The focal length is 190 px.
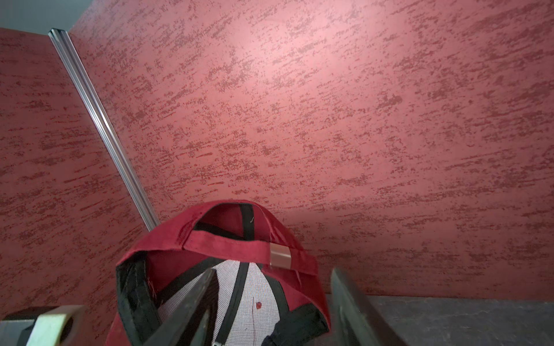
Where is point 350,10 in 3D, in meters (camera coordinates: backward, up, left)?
(-0.349, 0.266, -0.138)

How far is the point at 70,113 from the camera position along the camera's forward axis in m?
0.607

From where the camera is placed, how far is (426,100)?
0.356 meters

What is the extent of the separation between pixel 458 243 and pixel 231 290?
482 millimetres

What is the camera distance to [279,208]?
1.778 ft

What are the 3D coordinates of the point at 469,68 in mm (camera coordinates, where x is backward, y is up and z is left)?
(-324, 156, -327)

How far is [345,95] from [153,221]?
2.561 ft

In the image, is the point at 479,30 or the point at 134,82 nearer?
the point at 479,30

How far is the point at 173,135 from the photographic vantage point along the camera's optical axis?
58.9cm

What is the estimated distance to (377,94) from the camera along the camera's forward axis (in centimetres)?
37.7

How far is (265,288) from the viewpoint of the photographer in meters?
0.229

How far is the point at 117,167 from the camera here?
69.6 cm

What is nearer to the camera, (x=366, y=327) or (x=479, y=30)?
(x=366, y=327)

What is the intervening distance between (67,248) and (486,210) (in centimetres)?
102.4

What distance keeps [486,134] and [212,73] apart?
22.27 inches

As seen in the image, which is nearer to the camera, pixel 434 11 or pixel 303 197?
pixel 434 11

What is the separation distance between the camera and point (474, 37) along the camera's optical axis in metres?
0.310
